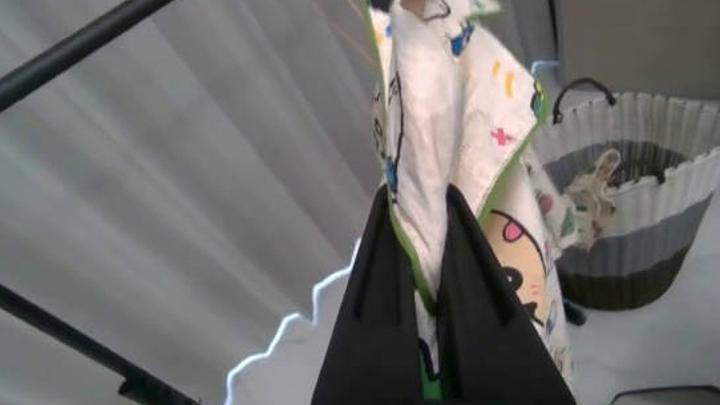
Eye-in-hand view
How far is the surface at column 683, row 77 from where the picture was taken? 149 centimetres
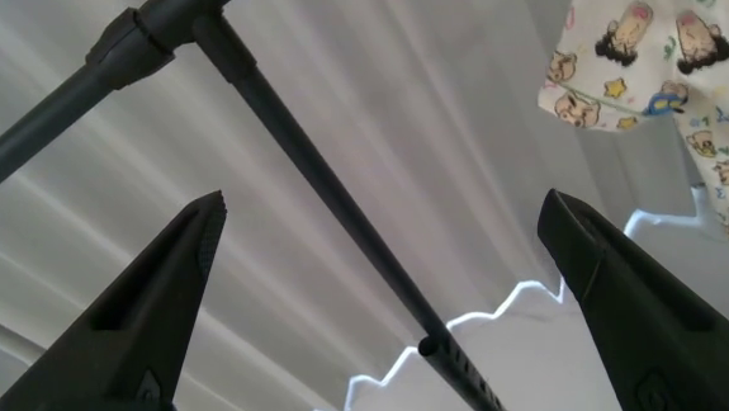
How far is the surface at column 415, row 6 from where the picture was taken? 82 centimetres
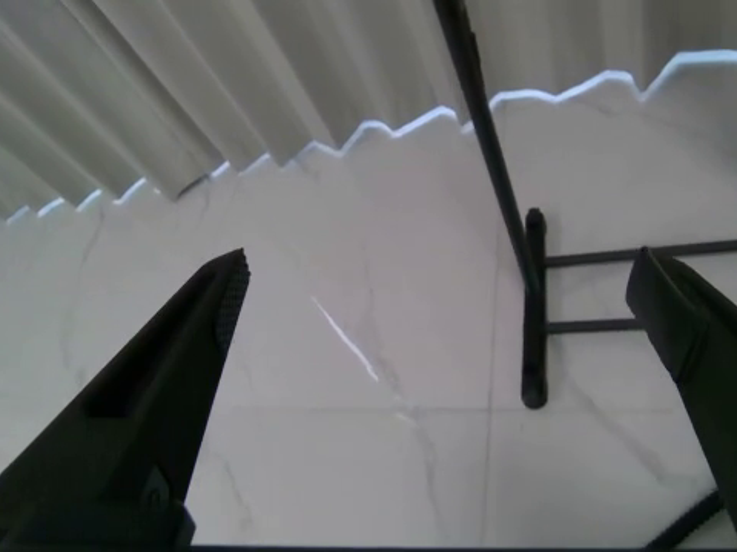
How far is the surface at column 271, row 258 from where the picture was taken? 127 centimetres
